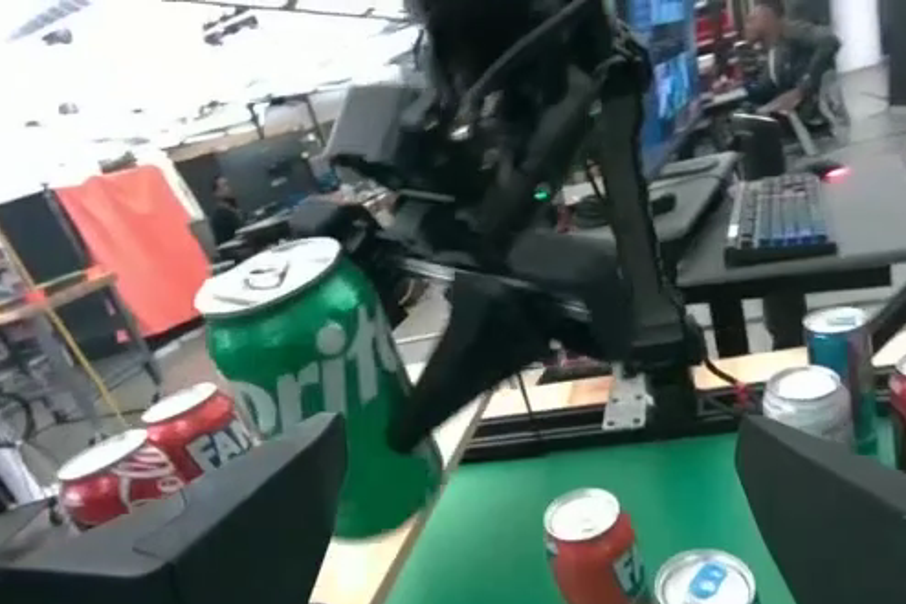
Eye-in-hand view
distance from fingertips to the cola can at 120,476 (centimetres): 35.5
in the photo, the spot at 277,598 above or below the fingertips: below
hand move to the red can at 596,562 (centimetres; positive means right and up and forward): (6.2, -22.4, 22.7)
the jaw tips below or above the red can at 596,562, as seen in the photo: above
